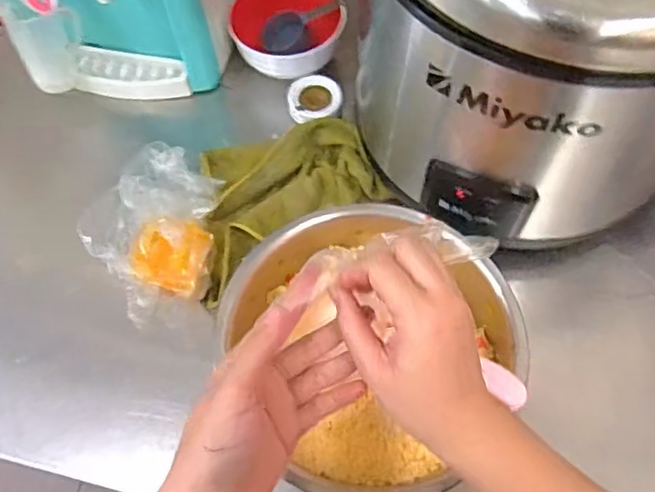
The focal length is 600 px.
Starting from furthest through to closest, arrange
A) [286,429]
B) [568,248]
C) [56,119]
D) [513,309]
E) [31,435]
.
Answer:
[56,119], [568,248], [31,435], [513,309], [286,429]

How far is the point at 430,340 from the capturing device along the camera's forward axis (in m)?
0.35

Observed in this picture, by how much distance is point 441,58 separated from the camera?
54.6cm

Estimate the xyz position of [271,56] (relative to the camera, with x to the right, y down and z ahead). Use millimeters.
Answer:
(-74, -247, 785)

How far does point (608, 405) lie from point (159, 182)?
546 mm

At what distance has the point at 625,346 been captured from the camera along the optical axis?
648 millimetres

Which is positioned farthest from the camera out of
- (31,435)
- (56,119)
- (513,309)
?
(56,119)

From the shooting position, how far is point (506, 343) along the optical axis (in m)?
0.56

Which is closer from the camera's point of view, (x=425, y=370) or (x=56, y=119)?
(x=425, y=370)

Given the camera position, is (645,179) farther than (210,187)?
No

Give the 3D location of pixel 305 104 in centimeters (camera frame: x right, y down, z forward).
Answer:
(-2.9, -18.5, 78.9)

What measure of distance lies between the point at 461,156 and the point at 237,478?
0.39m

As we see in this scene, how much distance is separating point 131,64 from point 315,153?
0.28 meters

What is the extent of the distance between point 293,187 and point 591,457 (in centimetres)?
42.7

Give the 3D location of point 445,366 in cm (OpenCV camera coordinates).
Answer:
(7.0, 7.1, 35.4)

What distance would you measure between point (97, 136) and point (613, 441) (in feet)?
2.46

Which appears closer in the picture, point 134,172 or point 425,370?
point 425,370

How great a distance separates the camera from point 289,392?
0.40 meters

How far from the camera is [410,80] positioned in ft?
1.93

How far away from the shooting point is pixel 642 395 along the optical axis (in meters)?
0.62

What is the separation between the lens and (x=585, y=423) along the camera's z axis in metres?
0.61

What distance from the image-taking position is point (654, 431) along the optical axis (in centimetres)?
59.9

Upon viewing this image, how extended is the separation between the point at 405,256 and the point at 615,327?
1.281 ft
